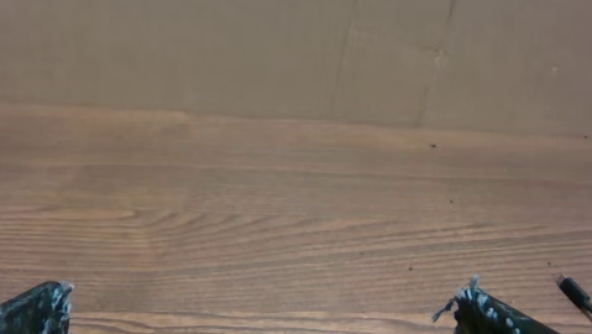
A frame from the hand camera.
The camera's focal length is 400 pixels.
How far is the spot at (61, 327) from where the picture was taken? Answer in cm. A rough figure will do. approximately 9 cm
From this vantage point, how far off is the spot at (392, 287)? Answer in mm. approximately 346 mm
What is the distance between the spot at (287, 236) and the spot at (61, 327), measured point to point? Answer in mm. approximately 301 mm
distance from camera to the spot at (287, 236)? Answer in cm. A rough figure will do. approximately 38 cm
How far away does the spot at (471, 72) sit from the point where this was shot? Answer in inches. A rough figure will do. approximately 25 in
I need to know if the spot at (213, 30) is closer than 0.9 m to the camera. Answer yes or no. yes
